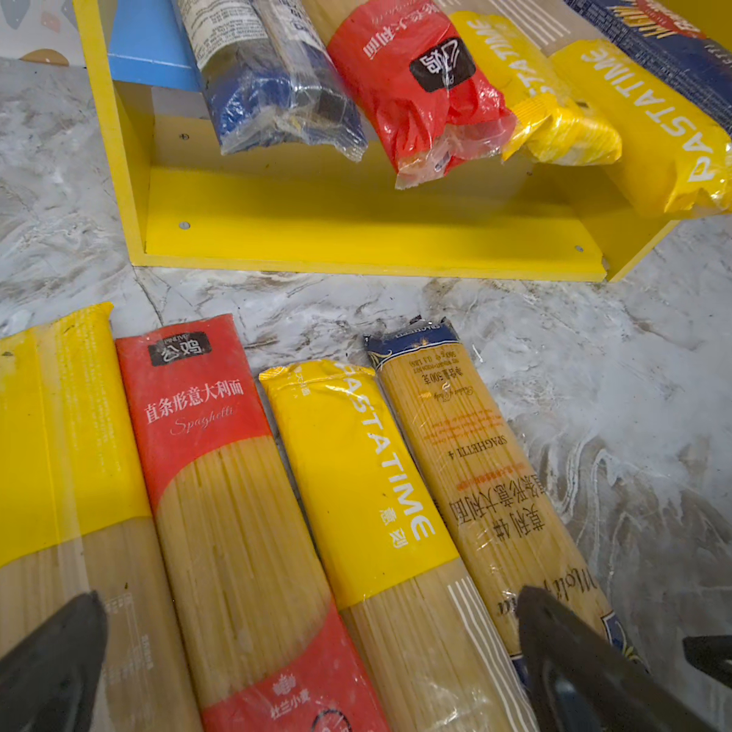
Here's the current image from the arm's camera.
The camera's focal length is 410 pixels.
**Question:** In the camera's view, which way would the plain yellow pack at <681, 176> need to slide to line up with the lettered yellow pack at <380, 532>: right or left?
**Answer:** left

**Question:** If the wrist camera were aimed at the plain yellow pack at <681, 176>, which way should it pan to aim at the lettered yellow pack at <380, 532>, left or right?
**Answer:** left

